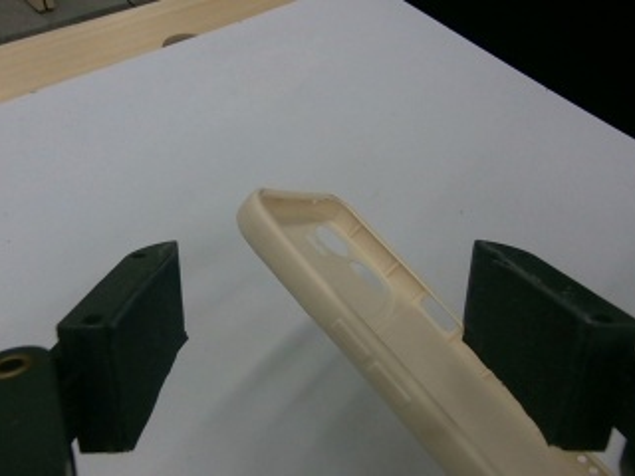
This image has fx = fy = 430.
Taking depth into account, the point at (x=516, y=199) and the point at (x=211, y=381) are 10.4 inches apart.
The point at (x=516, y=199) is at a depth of 13.5 inches.
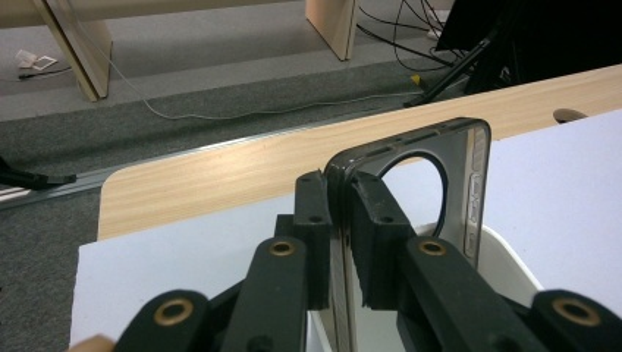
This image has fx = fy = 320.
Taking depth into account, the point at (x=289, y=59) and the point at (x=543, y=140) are 60.4 inches apart.
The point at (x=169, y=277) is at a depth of 9.0 inches.
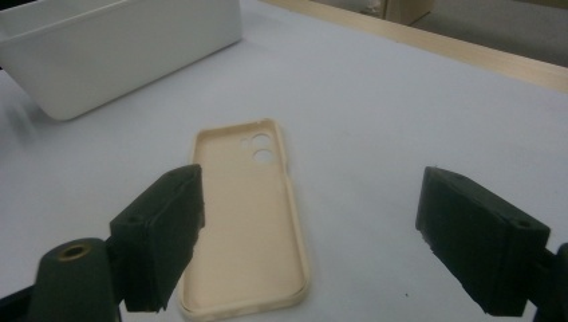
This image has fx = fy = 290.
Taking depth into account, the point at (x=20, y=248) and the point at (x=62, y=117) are 6.0 inches apart.
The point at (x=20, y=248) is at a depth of 8.5 inches.
